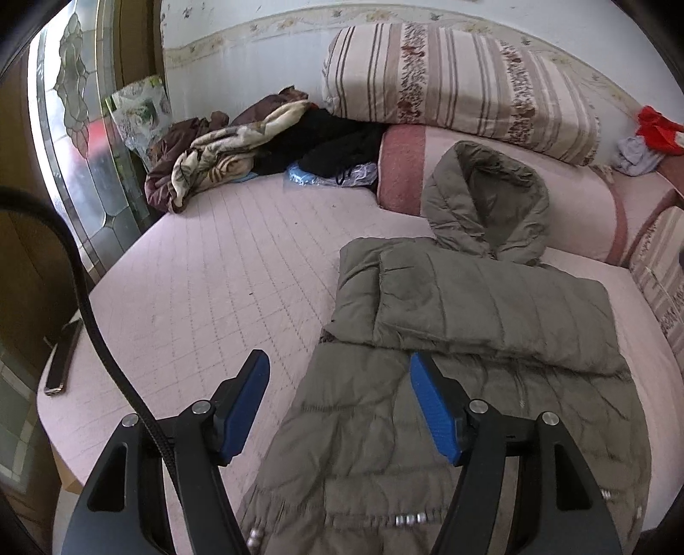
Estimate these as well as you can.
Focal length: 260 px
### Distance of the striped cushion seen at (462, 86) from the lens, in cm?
The camera is 43.1 cm from the striped cushion seen at (462, 86).

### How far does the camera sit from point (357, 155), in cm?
Approximately 63.6 cm.

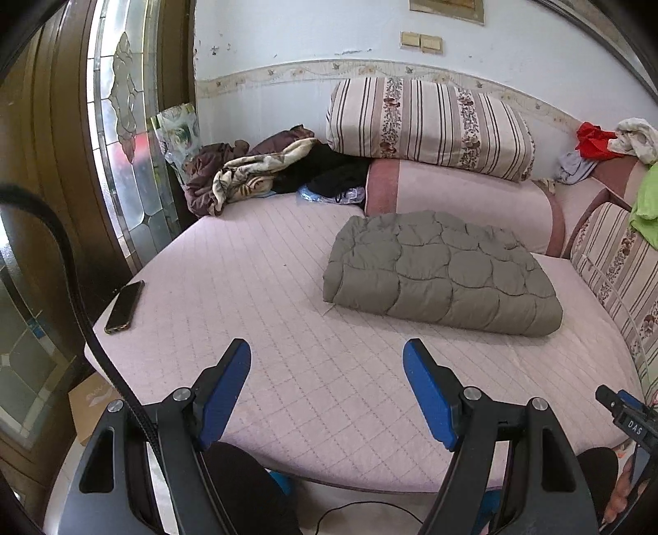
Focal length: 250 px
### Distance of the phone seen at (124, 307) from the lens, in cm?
The camera is 43.1 cm from the phone seen at (124, 307).

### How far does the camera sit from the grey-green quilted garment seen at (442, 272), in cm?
Approximately 41.5 cm.

